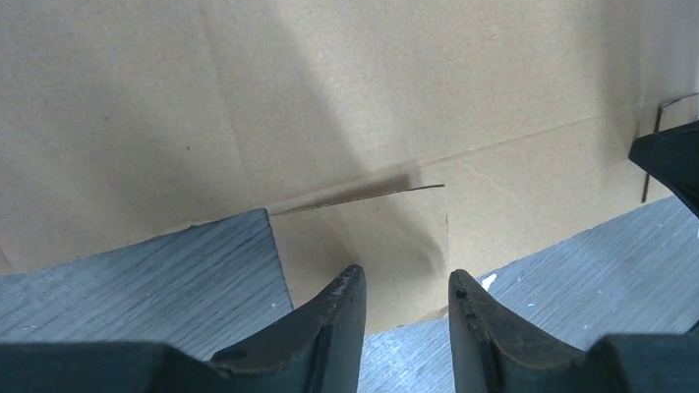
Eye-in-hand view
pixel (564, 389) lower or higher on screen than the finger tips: lower
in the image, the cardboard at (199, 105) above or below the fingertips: above
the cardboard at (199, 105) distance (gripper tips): 82 mm
